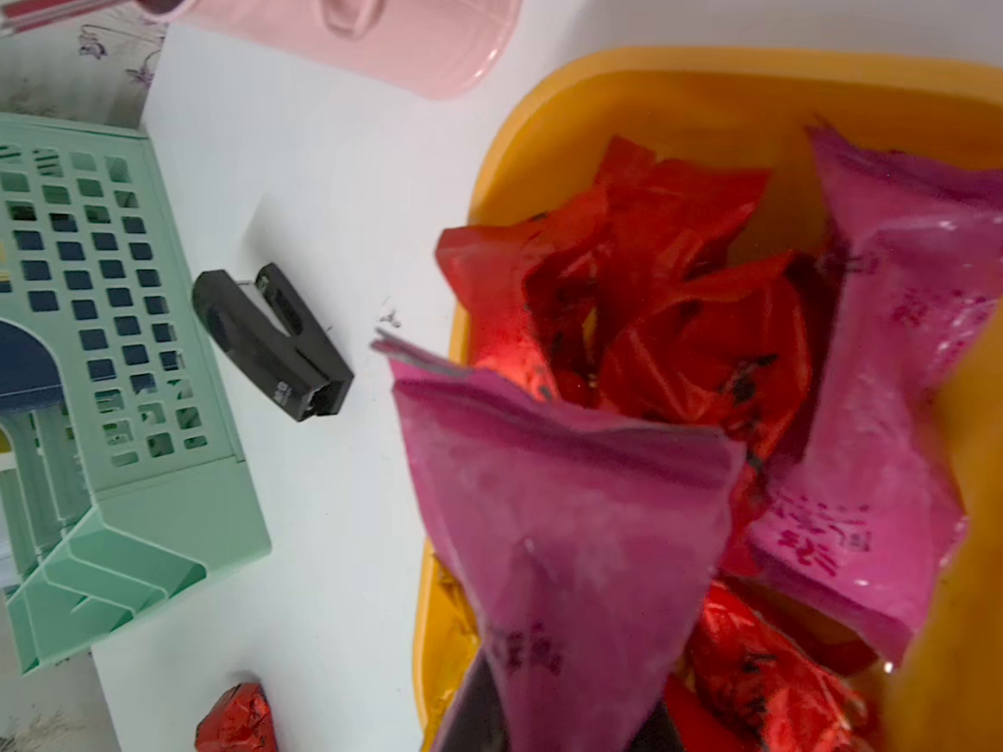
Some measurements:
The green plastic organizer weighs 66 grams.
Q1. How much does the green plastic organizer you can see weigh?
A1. 66 grams

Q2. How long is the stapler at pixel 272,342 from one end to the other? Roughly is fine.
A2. 0.10 meters

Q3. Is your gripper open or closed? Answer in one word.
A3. Closed

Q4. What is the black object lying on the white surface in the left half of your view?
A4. A stapler

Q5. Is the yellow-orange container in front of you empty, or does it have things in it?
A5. It has things in it

